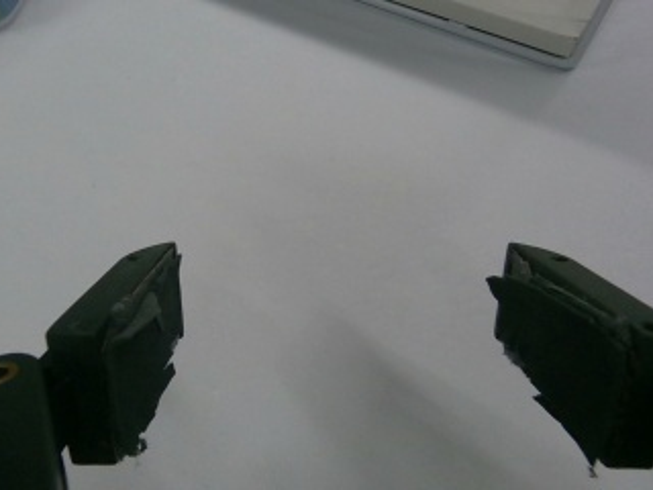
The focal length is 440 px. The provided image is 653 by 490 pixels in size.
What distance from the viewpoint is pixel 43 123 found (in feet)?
0.643

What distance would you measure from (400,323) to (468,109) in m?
0.110

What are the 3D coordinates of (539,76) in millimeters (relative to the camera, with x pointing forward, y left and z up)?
(213, -100, 79)

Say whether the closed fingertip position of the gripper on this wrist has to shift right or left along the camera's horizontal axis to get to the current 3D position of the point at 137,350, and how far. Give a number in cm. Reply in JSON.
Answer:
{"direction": "left", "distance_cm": 3.4}

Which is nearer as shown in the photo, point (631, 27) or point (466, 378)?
point (466, 378)

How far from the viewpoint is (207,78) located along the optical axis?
213 mm

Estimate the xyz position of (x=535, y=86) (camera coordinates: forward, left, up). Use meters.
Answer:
(0.209, -0.096, 0.073)

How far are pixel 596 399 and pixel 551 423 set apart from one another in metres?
0.067

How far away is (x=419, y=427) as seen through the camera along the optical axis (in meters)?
0.128

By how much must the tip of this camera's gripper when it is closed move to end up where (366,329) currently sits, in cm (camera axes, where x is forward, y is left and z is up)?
(3.1, -1.0, -1.9)

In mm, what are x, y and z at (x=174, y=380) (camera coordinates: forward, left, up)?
(134, 47, -42)

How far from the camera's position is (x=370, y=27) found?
0.774 feet

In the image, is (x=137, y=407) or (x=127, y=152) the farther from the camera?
(x=127, y=152)

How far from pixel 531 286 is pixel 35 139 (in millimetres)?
206

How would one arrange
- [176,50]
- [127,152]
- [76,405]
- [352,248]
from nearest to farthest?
[76,405]
[352,248]
[127,152]
[176,50]

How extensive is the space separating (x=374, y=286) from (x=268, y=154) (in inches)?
2.94

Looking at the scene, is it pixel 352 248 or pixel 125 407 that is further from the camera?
pixel 352 248

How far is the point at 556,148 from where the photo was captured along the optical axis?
0.188 meters

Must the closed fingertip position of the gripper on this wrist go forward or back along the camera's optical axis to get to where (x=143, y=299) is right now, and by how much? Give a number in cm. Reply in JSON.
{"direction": "back", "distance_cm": 3.6}

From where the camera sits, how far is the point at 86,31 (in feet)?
0.774

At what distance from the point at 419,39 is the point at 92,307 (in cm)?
21.5

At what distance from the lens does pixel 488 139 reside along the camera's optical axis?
0.626ft

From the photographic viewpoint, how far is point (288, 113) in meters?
0.200

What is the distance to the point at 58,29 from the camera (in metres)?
0.238

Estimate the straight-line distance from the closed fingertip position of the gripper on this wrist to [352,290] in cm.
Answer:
4.0

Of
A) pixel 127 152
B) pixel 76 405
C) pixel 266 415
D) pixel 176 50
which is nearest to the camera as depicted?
pixel 76 405

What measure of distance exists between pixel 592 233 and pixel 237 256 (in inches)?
5.08
